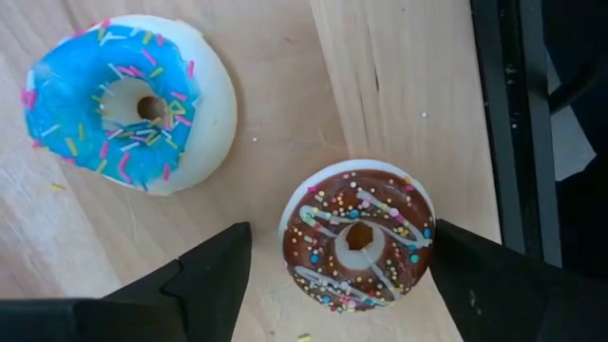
1. Find the depth of the surface at column 330, row 119. Answer in inches.
3.8 inches
2. How much distance separates the camera from the surface at column 332, row 208 (inches)?
3.3 inches
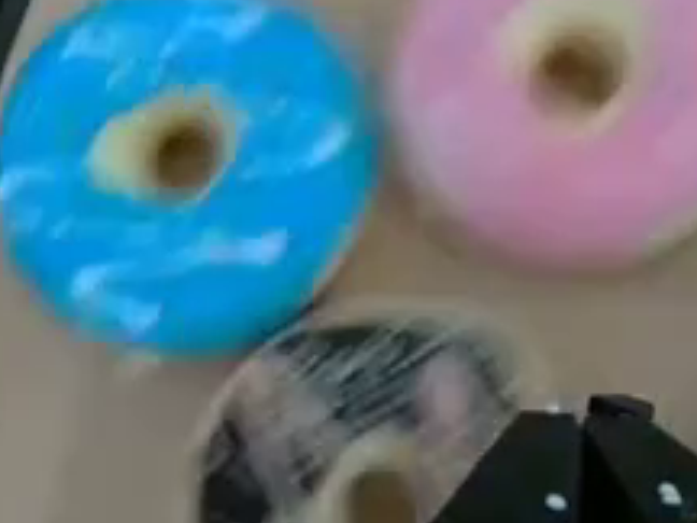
3. Find the depth of the surface at column 282, row 205. Answer in inches.
8.6 inches
4. How much distance separates the camera from the surface at column 275, row 17 (inches)?
9.0 inches
